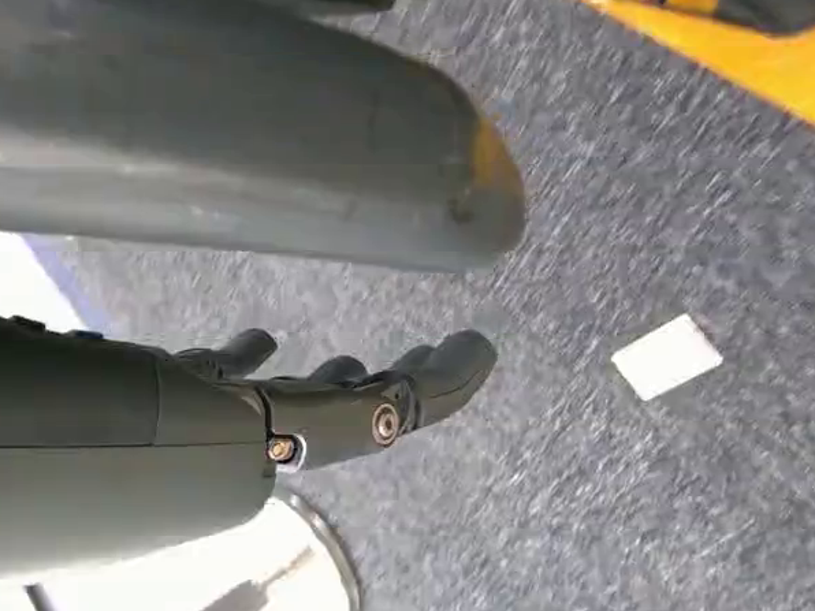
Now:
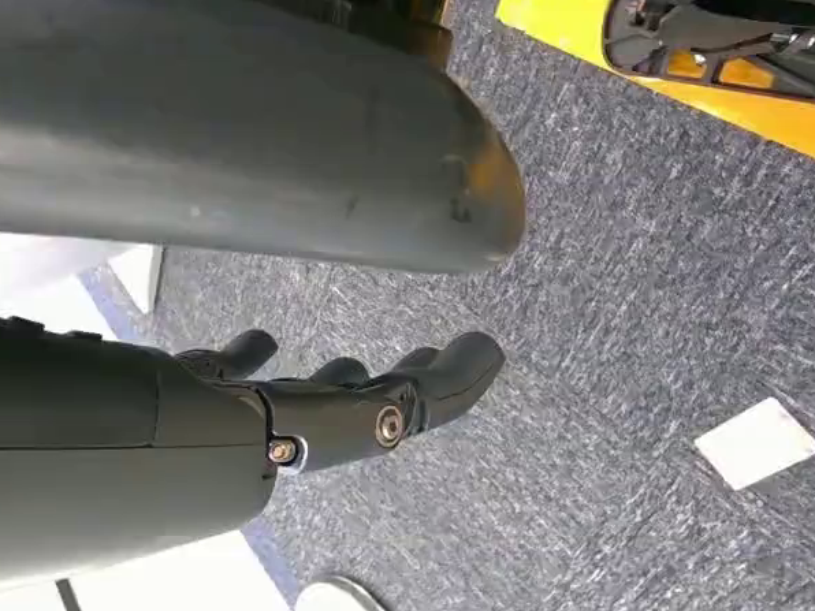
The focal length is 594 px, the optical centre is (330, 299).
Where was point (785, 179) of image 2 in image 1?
[717, 107]
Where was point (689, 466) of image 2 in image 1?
[606, 380]
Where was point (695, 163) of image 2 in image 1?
[635, 87]
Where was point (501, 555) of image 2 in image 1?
[429, 464]
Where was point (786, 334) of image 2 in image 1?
[703, 257]
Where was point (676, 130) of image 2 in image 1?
[620, 52]
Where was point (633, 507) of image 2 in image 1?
[553, 417]
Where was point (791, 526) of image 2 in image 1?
[689, 430]
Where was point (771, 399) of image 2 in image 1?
[684, 317]
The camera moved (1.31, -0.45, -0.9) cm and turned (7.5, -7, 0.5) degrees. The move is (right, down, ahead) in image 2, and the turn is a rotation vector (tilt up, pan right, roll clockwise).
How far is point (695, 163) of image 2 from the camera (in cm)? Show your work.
Match in image 1: (635, 87)
Lens distortion: small
Without the rotation = (635, 87) rotated by (-7.5, 7, -0.5) degrees = (717, 156)
Shift in x = 717 - 695 = 22 px
Pixels from centre = 717 - 330 = 387 px
Depth = (focal length · move right - pixels from centre · move ahead) / shift = (594 · 1.31 - 387 · (-0.9)) / 22 = (778.14 - (-348.3)) / 22 = 1126.44 / 22 = 51.2 cm
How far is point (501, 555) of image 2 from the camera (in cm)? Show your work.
Match in image 1: (429, 464)
Lens distortion: small
Without the rotation = (429, 464) rotated by (-7.5, 7, -0.5) degrees = (514, 557)
Shift in x = 514 - 501 = 13 px
Pixels from centre = 514 - 330 = 184 px
Depth = (focal length · move right - pixels from centre · move ahead) / shift = (594 · 1.31 - 184 · (-0.9)) / 13 = (778.14 - (-165.6)) / 13 = 943.74 / 13 = 72.6 cm
